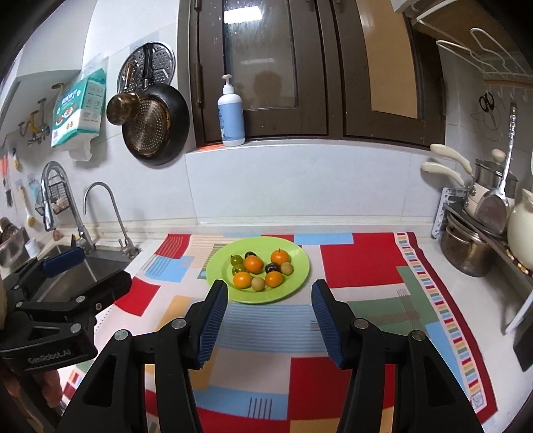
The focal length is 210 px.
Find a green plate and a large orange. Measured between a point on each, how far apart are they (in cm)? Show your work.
Green plate: at (219, 266), depth ≈ 44.1 cm
Large orange: at (254, 263), depth ≈ 41.0 cm
Offset in the image plane ≈ 8.2 cm
Depth offset = 44.1 - 41.0 = 3.1 cm
Distance = sqrt(offset in the image plane^2 + depth offset^2) = sqrt(8.2^2 + 3.1^2) = 8.8 cm
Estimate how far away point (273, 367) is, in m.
0.25
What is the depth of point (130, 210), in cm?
57.8
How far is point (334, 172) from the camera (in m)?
0.47
